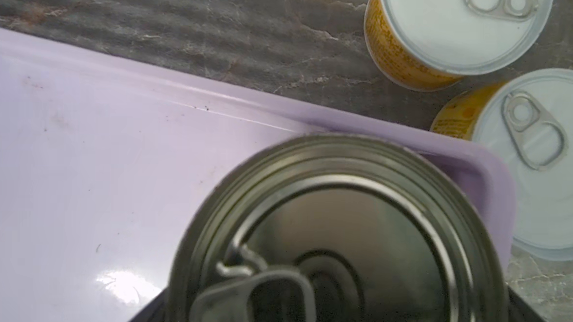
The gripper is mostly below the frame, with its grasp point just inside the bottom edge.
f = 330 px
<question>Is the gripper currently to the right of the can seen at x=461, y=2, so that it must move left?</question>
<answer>No</answer>
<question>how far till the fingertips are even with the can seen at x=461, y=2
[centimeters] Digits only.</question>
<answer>8.3</answer>
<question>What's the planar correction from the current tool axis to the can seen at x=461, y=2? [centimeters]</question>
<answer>right by 5.4 / up by 6.8</answer>
